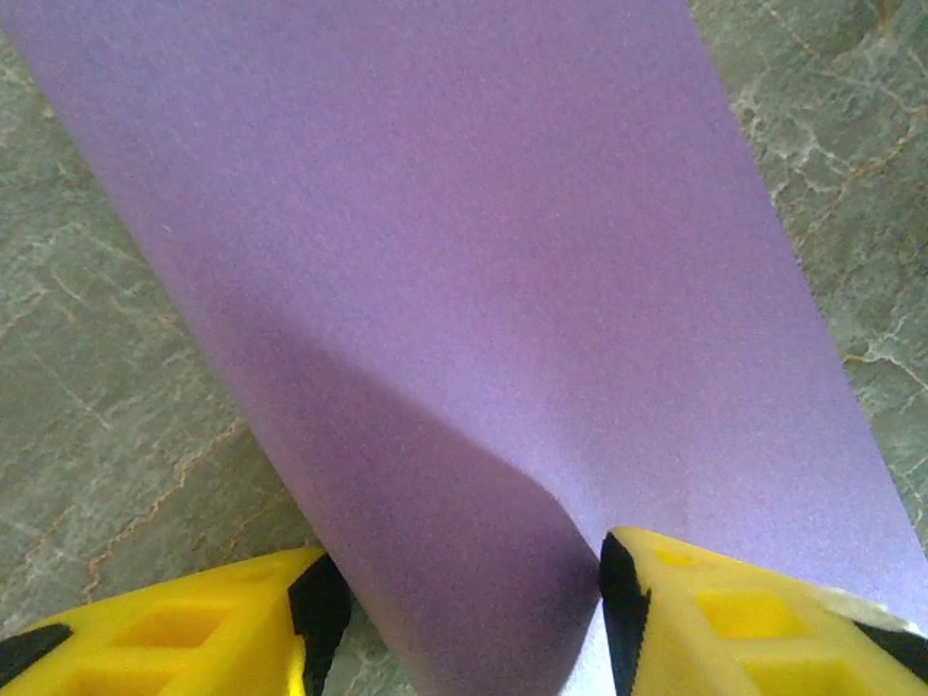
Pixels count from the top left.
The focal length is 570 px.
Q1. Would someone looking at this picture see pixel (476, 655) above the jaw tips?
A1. no

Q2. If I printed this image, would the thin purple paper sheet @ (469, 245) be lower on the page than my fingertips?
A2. no

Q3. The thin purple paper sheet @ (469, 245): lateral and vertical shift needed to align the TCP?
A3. right by 0.0 cm, up by 4.8 cm

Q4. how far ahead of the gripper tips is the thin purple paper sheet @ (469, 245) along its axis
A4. approximately 1.7 cm

